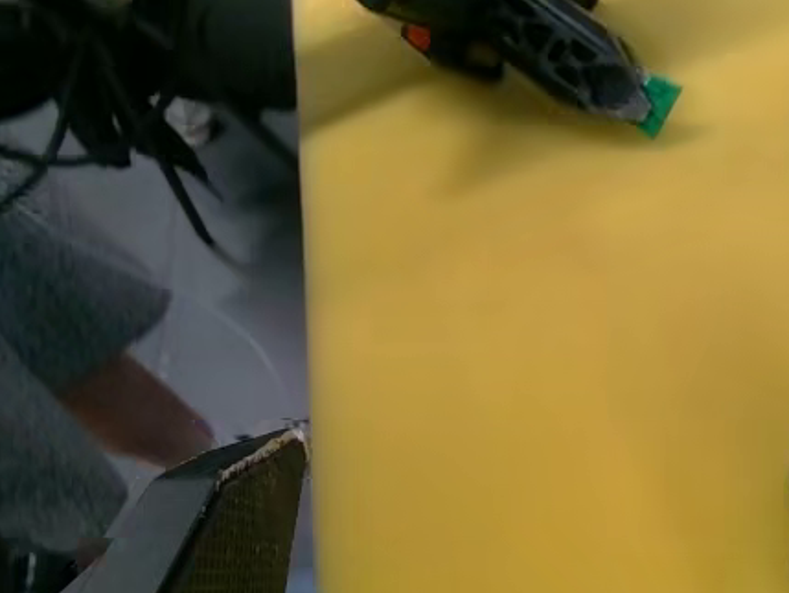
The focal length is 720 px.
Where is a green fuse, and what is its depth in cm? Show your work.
Pixel: (663, 94)
Endpoints: (642, 129), (666, 79)
Size in pixels = √((666 - 642)² + (129 - 79)²) = 55 px
True size ≈ 1.9 cm
Distance = focal length × true size / size in pixels = 720 × 1.9 / 55 = 24.9 cm
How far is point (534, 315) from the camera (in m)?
0.219
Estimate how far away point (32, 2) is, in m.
0.296
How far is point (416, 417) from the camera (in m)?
0.211
